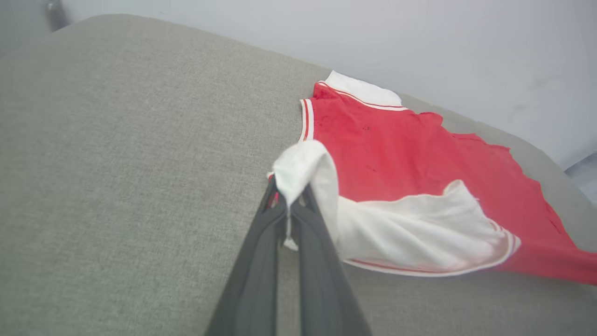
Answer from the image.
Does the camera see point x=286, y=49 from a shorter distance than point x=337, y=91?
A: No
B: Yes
A: No
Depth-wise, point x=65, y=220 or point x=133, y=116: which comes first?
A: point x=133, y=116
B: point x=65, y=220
B: point x=65, y=220
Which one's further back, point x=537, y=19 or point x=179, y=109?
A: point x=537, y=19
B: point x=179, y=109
A: point x=537, y=19
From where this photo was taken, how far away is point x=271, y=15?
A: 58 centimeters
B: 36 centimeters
A: 58 centimeters
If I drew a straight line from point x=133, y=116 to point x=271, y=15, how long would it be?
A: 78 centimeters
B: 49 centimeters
B: 49 centimeters
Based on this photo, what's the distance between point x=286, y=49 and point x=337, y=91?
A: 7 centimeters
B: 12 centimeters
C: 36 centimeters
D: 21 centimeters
C: 36 centimeters
